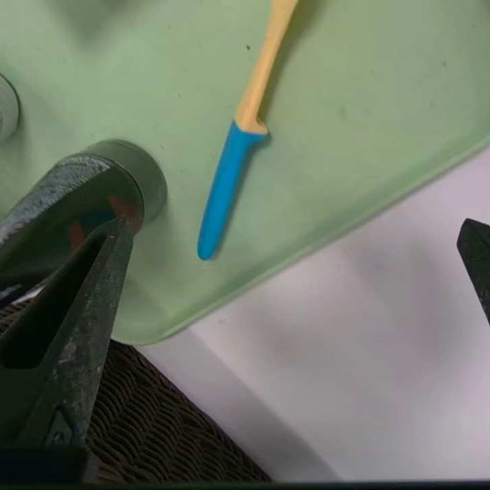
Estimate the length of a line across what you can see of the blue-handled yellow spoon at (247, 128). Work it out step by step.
Actual size ≈ 1.6 cm
Edge pixels: (232, 123), (266, 135)
Size in the image = √((266 − 232)² + (135 − 123)²) = 36 px
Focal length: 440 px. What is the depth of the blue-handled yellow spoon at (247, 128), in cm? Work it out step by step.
Distance from the camera = focal length × actual size ÷ size in the image = 440 × 1.6 ÷ 36 = 19.6 cm
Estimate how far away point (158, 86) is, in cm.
20.1
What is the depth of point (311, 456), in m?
0.308
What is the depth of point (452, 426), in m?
0.262
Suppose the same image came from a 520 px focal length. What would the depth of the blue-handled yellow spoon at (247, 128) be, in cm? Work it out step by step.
Distance from the camera = focal length × actual size ÷ size in the image = 520 × 1.6 ÷ 36 = 23.1 cm
